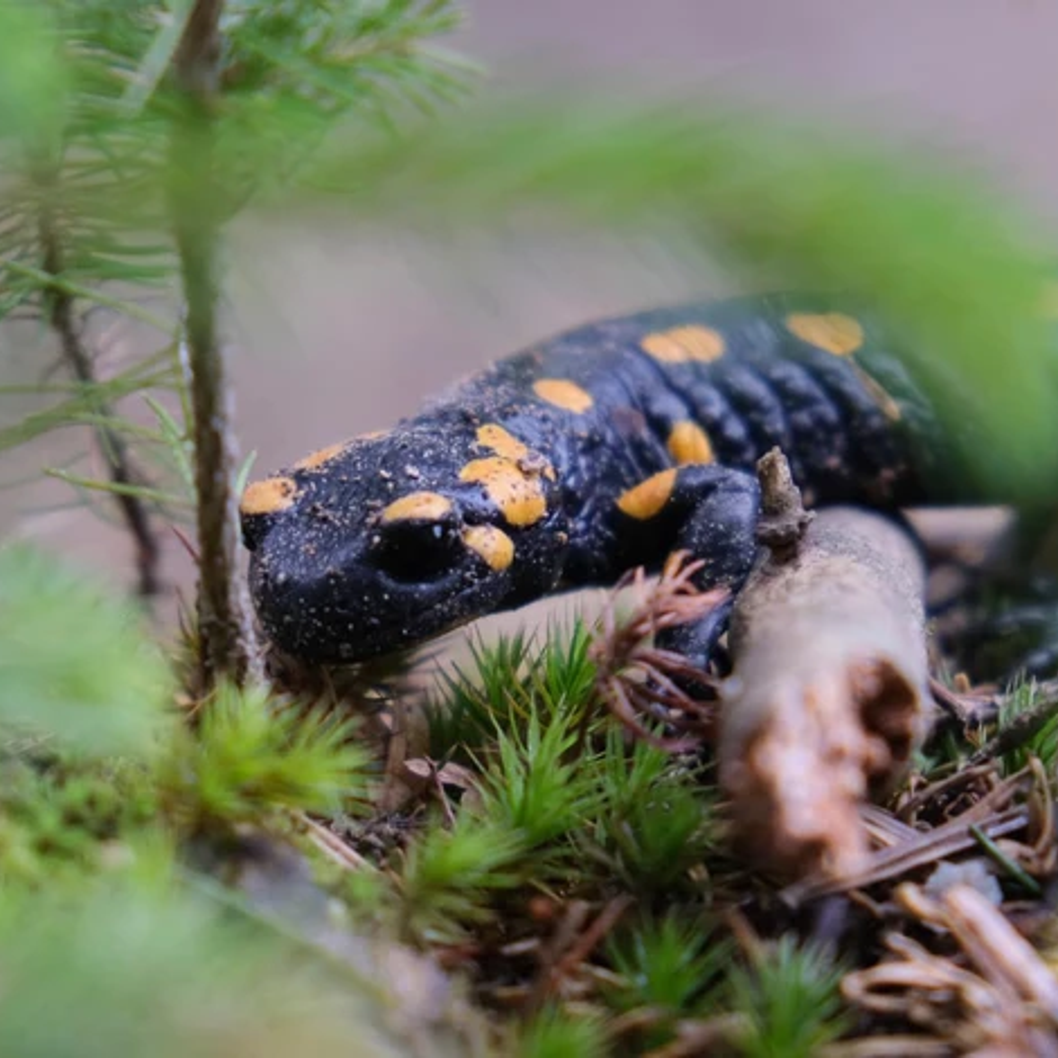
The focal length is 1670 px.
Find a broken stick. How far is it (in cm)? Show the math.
Pixel: (822, 678)
Edge pixels: (795, 876), (840, 507)
Apparent size = √((840 − 795)² + (876 − 507)²) = 372 px
Real size ≈ 2.7 cm
Distance = focal length × real size ÷ apparent size = 1670 × 2.7 ÷ 372 = 12.1 cm
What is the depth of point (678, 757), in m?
0.138
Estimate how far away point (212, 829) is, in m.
0.121
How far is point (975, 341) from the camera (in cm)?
8.0
